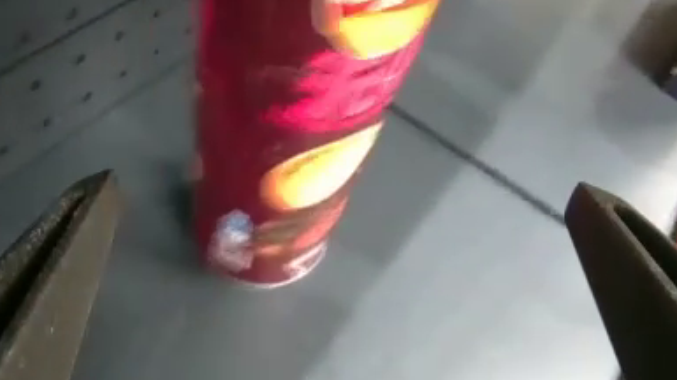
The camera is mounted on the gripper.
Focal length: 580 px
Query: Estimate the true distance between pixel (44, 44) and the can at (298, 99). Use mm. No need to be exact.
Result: 135
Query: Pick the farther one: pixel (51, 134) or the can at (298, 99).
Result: pixel (51, 134)
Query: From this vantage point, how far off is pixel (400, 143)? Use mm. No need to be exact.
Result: 336
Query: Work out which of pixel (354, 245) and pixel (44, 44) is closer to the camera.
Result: pixel (44, 44)
